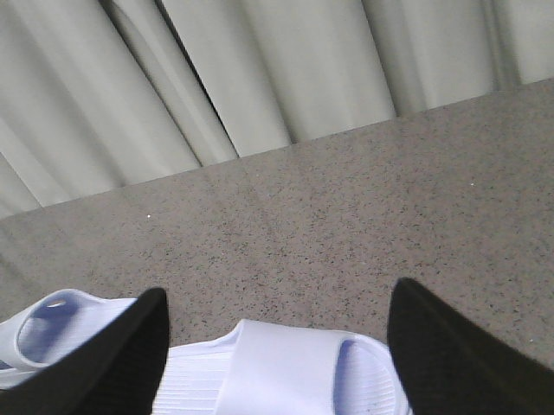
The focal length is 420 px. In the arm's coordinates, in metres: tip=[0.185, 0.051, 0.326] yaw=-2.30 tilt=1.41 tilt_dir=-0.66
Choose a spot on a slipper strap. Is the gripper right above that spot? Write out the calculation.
Slipper strap: pixel (286, 376)
Going straight down, the gripper lands: below the picture
Gap right in the picture ≈ -0.057 m
Gap up in the picture ≈ 0.101 m
Picture right, in the arm's axes = (cos(yaw), sin(yaw)) = (cos(-2.30), sin(-2.30)) = (-0.666, -0.746)
Picture up, in the arm's axes = (-sin(yaw), cos(yaw)) = (0.746, -0.666)
Move = gap right × picture right + gap up × picture up = -0.057 × (-0.666, -0.746) + 0.101 × (0.746, -0.666) = (0.113, -0.025) m
Goal = tip + move = (0.185, 0.051) + (0.113, -0.025) = (0.298, 0.026) m
Distance to move = √(0.113² + (-0.025)²) = 0.116 m
Lined up (within 0.02 m)? 0.116 ≥ 0.02, so no
